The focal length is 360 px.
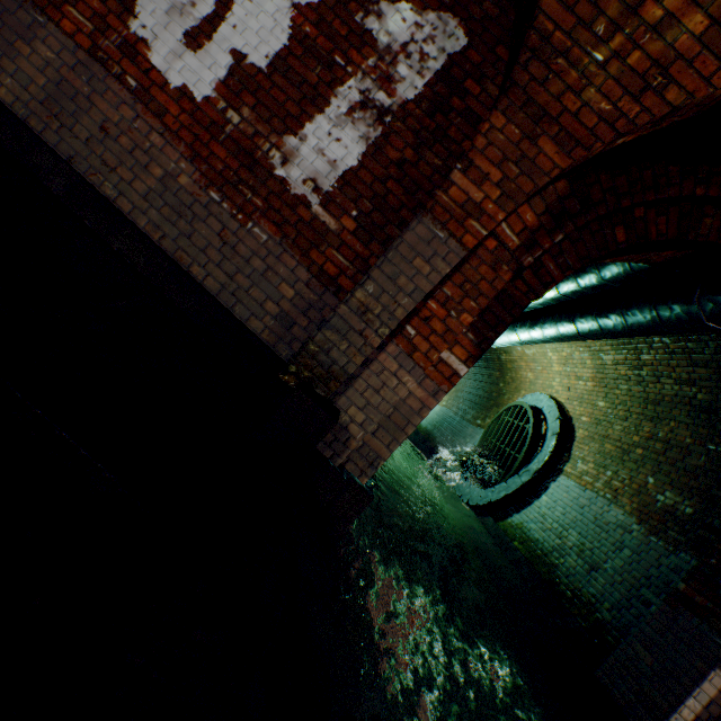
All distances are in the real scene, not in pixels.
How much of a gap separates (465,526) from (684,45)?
7.50 m

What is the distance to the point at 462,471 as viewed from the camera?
33.2 ft

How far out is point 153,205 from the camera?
9.44 ft

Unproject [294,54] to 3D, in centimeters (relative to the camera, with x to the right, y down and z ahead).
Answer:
(-53, -244, 288)

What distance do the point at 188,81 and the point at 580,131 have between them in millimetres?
2992

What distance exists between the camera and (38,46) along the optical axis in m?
2.86

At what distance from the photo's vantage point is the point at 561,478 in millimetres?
7168

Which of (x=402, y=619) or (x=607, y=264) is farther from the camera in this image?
(x=607, y=264)

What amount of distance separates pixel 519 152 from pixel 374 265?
4.32 feet

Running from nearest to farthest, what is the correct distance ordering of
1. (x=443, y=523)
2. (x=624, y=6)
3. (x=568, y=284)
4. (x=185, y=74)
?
1. (x=624, y=6)
2. (x=185, y=74)
3. (x=568, y=284)
4. (x=443, y=523)

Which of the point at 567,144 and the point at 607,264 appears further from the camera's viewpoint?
the point at 607,264

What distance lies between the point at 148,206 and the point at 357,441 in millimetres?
2498

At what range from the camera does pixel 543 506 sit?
7.02 meters

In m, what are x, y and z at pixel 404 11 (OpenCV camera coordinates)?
(0.36, -2.78, 2.88)

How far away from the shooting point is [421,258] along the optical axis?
8.84 feet

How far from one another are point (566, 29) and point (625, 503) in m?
6.12

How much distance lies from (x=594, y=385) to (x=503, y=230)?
6149 millimetres

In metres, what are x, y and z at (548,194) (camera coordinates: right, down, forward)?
(1.44, -1.27, 2.76)

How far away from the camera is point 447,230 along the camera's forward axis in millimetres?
2686

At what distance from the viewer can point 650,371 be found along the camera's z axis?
5953 millimetres

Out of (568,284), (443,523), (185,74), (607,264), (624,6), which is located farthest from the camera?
(443,523)

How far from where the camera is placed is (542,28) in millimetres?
2408

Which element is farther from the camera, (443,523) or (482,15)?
(443,523)
